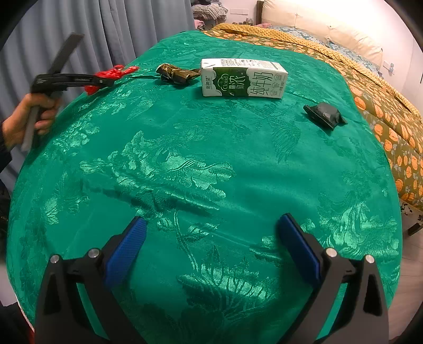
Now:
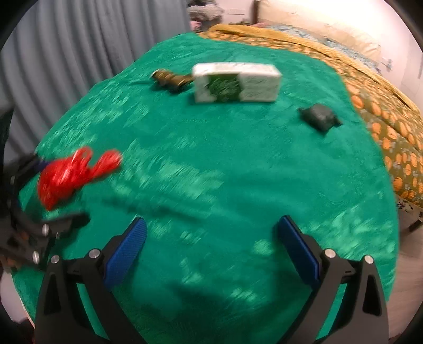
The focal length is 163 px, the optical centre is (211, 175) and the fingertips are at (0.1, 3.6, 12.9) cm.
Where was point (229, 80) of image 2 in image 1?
[236, 76]
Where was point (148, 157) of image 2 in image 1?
[153, 149]
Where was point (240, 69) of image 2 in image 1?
[247, 65]
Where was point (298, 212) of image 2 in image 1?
[306, 206]
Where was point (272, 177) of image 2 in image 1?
[280, 171]
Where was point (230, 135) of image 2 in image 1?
[237, 129]
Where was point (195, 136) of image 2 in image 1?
[201, 129]
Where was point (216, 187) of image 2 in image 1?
[224, 180]
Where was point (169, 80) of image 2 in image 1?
[174, 75]
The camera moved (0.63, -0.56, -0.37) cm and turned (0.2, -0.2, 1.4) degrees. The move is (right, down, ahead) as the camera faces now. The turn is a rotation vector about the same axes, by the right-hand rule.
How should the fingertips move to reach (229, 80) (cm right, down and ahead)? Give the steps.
Match in image 1: (236, 76)
Lens distortion: too large to triangulate
Depth ≈ 18.6 cm
Right of the camera ≈ 2.4 cm
Down from the camera ≈ -12.3 cm
From the fingertips = (right, down, depth) - fingertips = (2.4, -12.3, 18.6) - (0.1, 3.6, 12.9) = (2.3, -15.9, 5.7) cm
Between the fingers? no
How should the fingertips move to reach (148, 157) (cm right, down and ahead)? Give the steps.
Match in image 1: (153, 149)
Lens distortion: small
Without the rotation = (153, 149) rotated by (-0.2, 0.2, -1.4) degrees = (153, 151)
Parallax in y = 151 - 157 = -6 px, too small to triangulate
Depth ≈ 15.7 cm
Right of the camera ≈ -6.3 cm
Down from the camera ≈ -1.8 cm
From the fingertips = (right, down, depth) - fingertips = (-6.3, -1.8, 15.7) - (0.1, 3.6, 12.9) = (-6.4, -5.4, 2.8) cm
Between the fingers? no
